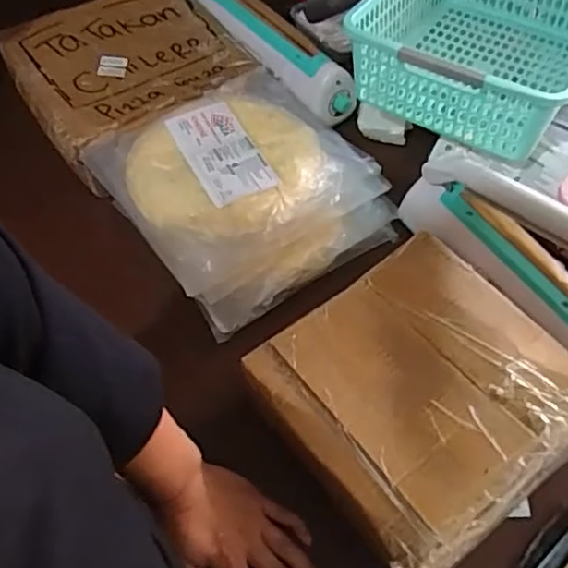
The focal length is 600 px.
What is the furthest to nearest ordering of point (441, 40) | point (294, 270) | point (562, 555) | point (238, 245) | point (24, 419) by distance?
point (441, 40), point (294, 270), point (238, 245), point (562, 555), point (24, 419)

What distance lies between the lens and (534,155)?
645 millimetres

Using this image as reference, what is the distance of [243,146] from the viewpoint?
0.644 m

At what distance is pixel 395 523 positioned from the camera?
464 millimetres

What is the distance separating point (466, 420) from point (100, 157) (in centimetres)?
46.7

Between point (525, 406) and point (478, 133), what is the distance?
0.288 meters

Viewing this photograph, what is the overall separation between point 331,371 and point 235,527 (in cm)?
15.1

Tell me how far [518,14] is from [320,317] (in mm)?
530

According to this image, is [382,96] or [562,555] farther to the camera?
[382,96]

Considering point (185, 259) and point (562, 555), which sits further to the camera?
point (185, 259)

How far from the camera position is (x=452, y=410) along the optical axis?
50.8 cm

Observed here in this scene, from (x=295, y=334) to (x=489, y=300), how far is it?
185 mm

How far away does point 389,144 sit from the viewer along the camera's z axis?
783mm

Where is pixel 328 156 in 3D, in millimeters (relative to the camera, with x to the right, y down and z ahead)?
(48, -138, 637)

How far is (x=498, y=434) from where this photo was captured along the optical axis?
492 mm

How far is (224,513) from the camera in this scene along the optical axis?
52.6cm

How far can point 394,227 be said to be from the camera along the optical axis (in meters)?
0.683

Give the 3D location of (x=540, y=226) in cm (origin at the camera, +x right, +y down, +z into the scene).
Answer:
(23.2, -5.3, 53.2)

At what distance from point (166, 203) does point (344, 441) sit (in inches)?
11.21

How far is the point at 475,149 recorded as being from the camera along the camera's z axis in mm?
645

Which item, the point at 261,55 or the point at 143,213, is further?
the point at 261,55

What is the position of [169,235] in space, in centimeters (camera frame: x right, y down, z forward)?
(-11.0, -4.9, 59.1)

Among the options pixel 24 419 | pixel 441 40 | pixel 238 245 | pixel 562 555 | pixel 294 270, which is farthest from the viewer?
pixel 441 40
